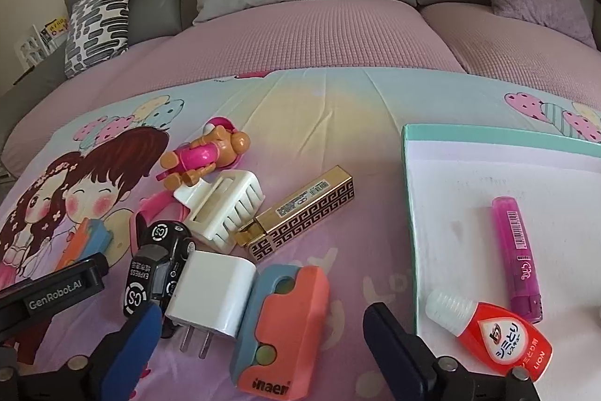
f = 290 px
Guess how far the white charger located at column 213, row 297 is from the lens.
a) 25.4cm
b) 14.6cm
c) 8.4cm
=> b
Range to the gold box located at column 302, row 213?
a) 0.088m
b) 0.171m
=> b
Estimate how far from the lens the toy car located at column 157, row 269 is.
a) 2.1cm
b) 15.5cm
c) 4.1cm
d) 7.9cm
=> b
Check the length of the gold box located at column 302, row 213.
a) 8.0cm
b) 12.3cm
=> a
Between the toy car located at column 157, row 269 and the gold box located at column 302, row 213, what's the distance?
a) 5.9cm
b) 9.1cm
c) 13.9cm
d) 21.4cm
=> b
